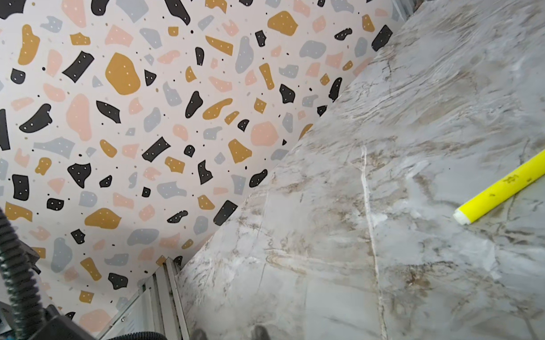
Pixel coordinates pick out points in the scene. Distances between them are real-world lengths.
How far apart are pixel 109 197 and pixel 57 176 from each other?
0.094m

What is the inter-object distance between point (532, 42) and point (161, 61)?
52.3 cm

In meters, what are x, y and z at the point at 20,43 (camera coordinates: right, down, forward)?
(-0.401, -0.189, 0.426)

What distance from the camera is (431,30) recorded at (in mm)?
567

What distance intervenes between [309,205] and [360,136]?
130 mm

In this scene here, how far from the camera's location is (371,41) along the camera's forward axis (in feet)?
2.301

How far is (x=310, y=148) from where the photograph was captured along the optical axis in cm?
55.3

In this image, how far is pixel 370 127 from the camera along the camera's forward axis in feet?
1.603

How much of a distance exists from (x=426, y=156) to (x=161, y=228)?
1.532 ft

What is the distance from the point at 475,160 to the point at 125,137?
511 millimetres

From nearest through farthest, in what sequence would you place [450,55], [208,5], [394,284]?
[394,284], [450,55], [208,5]

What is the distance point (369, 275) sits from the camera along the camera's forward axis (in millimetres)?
326

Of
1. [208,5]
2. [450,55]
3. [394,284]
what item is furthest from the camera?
[208,5]

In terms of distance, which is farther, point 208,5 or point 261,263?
point 208,5

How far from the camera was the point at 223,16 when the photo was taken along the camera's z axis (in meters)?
0.555

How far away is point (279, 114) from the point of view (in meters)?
0.645

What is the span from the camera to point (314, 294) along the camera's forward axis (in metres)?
0.348

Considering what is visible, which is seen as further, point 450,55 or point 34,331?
point 450,55

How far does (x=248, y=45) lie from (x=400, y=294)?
473 mm

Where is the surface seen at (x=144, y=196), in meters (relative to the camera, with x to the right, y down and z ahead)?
(-0.252, 0.049, 0.556)

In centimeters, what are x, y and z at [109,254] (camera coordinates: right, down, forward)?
(-32.2, 15.5, 54.9)

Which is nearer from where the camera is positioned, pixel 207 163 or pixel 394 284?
pixel 394 284

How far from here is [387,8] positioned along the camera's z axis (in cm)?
70.0
